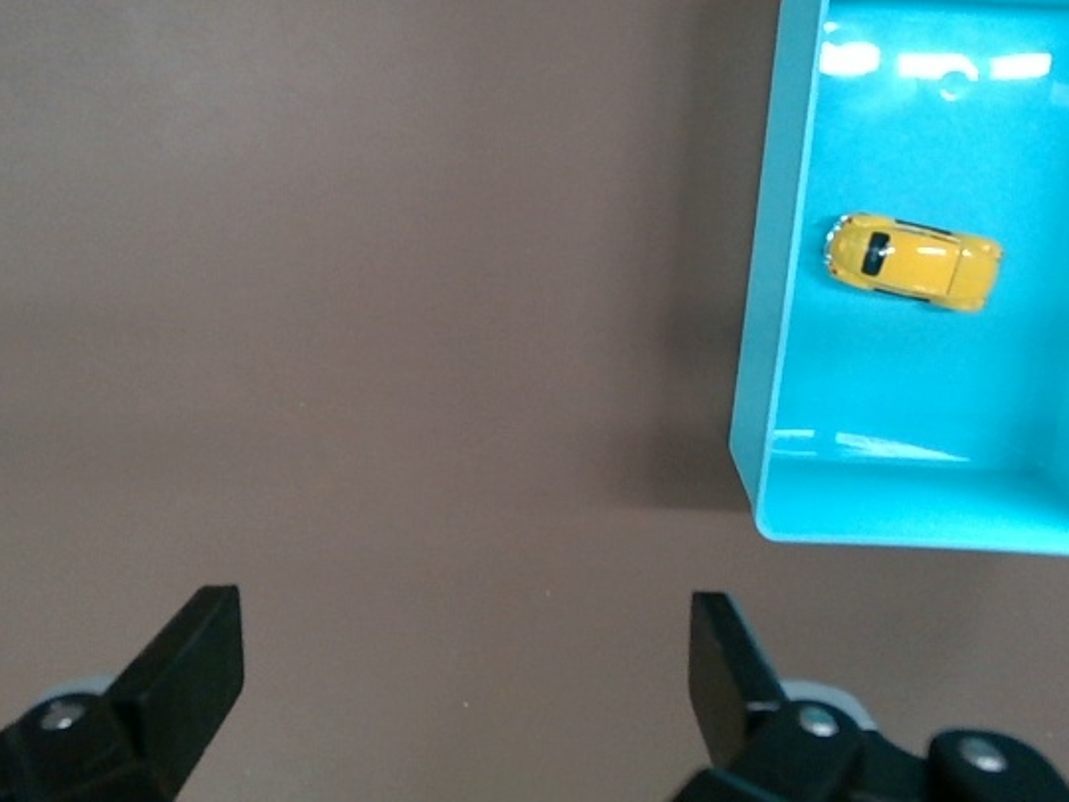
The yellow beetle car at (947, 268) measures 4 cm across.
A ruler laid along the yellow beetle car at (947, 268) would read about 10 cm.
In camera coordinates, the yellow beetle car at (947, 268) has a depth of 46 cm.
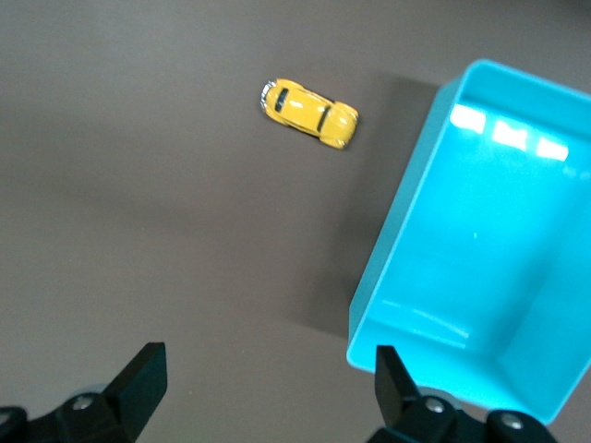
In camera coordinates, the yellow beetle car at (298, 108) has a depth of 39 cm.
